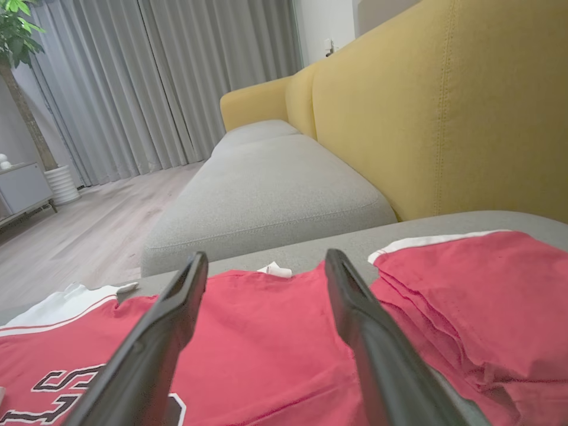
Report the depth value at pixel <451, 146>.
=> ~49.7 centimeters
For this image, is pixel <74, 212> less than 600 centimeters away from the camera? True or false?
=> true
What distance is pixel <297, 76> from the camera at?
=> ~198.4 centimeters
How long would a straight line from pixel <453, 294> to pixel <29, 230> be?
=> ~293.9 centimeters
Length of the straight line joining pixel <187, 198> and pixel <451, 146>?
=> ~60.6 centimeters
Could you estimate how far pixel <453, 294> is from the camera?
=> ~20.7 centimeters
